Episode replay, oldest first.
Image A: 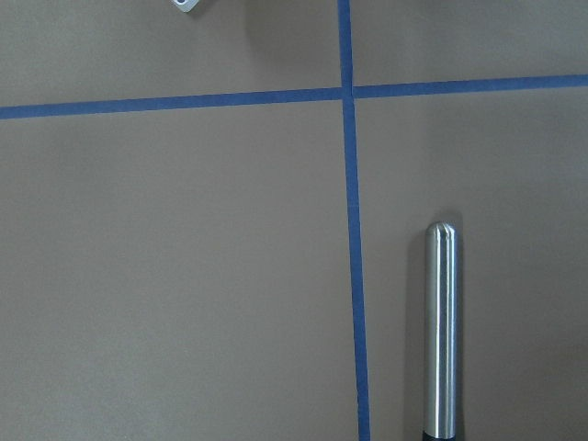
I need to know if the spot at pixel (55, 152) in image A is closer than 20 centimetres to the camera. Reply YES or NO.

NO.

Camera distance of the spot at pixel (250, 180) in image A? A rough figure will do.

Looks like 36 centimetres.

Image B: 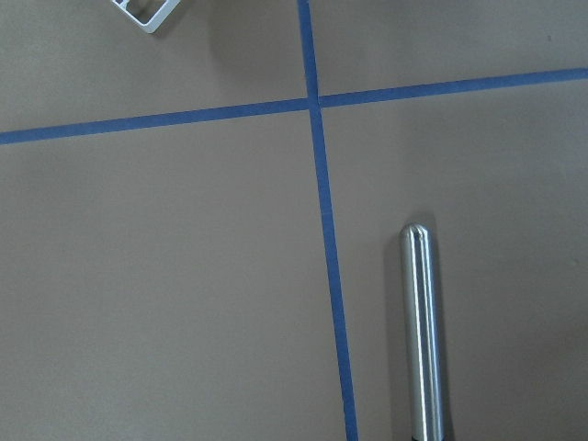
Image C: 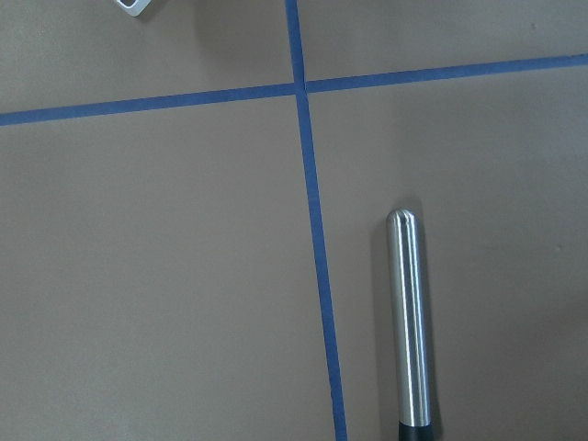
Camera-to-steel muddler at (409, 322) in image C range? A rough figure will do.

About 35 centimetres from the camera.

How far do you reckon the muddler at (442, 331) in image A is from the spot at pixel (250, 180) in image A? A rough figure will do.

Approximately 20 centimetres.

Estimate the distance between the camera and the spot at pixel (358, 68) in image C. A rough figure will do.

36 centimetres, roughly.

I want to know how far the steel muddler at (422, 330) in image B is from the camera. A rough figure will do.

Roughly 35 centimetres from the viewpoint.

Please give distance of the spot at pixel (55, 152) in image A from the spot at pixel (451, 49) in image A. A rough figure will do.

approx 34 centimetres

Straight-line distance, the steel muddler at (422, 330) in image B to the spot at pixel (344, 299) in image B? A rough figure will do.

Roughly 7 centimetres in a straight line.

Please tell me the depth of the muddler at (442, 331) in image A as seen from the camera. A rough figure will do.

Its depth is about 35 centimetres.

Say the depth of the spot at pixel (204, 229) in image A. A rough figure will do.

I'd say 36 centimetres.

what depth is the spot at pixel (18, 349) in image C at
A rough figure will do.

35 centimetres from the camera.

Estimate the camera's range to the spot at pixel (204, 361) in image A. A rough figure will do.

Maybe 37 centimetres.

